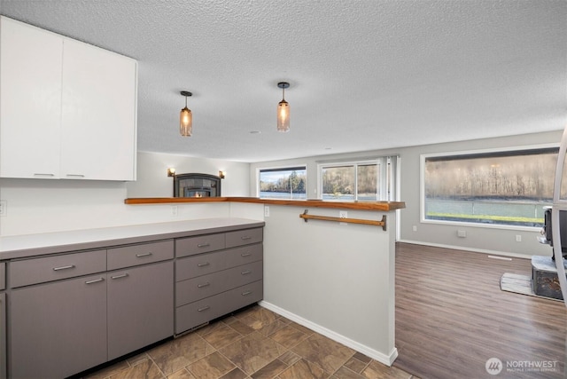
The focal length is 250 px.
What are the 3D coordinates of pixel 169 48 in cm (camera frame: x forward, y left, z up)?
(196, 88, 109)

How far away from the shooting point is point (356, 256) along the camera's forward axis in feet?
6.64

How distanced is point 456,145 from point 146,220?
596 cm

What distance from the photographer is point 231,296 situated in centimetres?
245

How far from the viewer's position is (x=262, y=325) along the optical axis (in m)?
2.37

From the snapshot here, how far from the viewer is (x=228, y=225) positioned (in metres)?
2.43

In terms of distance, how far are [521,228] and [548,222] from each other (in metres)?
2.18

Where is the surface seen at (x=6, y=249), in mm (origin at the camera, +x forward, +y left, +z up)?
(1410, 1542, -336)

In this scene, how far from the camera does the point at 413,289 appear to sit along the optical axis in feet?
10.7

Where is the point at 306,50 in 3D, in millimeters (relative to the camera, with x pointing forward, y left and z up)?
(1951, -174, 1072)

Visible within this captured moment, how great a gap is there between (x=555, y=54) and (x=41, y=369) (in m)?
4.20

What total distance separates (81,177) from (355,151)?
6.15 metres

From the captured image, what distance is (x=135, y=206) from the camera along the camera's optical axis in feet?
7.77

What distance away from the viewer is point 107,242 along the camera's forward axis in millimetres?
1708

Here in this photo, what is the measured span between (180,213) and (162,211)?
19 centimetres

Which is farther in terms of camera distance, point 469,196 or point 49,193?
point 469,196

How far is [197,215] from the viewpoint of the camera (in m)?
2.86

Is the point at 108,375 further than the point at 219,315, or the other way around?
the point at 219,315

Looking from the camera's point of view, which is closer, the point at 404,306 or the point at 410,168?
the point at 404,306

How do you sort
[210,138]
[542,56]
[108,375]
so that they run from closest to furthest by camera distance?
[108,375] → [542,56] → [210,138]

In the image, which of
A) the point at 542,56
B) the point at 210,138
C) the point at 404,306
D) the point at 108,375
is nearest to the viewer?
the point at 108,375

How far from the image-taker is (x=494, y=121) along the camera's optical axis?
3.86 m

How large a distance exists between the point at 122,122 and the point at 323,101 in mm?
2137
